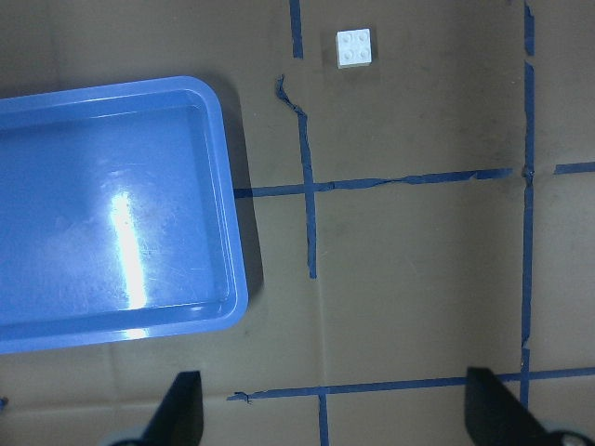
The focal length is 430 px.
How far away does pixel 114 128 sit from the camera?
1.494 feet

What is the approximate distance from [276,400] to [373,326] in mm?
146

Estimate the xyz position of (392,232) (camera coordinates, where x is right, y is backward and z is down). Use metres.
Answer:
(0.099, -0.475, 0.014)

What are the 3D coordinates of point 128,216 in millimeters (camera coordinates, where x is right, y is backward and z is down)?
(-191, -472, -3)

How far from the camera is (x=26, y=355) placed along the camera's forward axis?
50.0cm

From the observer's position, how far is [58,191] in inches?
18.39

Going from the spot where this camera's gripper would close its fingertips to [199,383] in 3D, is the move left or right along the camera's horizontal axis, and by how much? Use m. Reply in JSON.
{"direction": "left", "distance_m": 0.046}

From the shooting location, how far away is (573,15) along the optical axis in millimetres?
436

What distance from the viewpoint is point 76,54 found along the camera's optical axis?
444mm

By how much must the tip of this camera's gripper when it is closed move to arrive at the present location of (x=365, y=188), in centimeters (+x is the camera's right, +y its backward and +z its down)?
(5.7, -30.7, -9.5)

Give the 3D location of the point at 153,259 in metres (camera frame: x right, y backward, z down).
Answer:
(-0.167, -0.480, 0.044)

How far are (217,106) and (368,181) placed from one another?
0.176 m

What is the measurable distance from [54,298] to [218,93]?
298 mm

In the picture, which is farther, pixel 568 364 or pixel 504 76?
pixel 568 364

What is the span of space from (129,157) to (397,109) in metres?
0.290

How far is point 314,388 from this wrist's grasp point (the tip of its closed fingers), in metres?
0.374

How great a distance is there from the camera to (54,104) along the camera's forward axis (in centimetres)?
42.3

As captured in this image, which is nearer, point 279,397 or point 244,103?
point 244,103

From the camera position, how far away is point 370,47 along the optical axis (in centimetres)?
42.3

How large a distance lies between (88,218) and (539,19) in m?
0.520

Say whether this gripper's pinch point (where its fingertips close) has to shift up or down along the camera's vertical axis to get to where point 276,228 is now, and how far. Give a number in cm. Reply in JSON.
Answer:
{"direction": "up", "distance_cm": 5.1}

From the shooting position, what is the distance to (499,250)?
478mm

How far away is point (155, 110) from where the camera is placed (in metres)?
0.451

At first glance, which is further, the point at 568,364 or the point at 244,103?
the point at 568,364

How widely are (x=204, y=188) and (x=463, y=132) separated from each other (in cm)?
28.4
